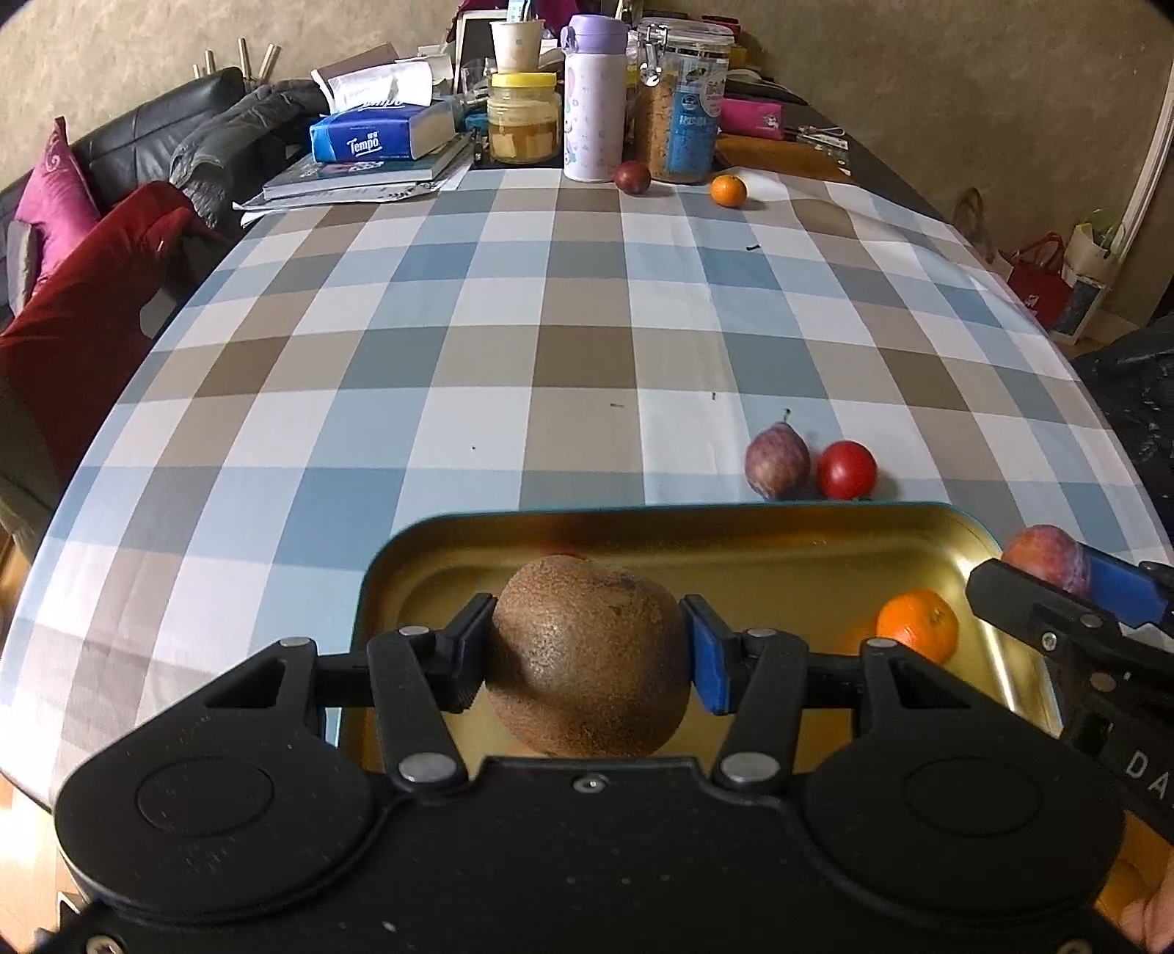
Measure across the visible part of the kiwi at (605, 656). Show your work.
True size ≈ 4.8 cm
Edges: (487, 656), (690, 656)
Apparent size = 690 - 487 = 203 px
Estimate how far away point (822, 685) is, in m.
0.09
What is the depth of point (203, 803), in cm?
4.3
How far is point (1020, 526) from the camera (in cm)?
27.6
